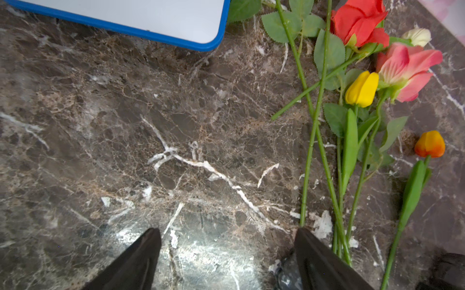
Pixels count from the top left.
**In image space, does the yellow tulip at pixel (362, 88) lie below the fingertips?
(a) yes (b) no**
b

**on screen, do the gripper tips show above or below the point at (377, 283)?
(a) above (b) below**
a

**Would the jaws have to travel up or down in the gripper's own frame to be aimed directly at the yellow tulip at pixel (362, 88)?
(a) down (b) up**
b

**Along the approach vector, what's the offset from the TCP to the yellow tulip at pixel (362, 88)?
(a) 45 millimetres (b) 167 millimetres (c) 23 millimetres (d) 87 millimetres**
b

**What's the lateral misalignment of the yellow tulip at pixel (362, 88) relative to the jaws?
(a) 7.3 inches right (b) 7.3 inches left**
a

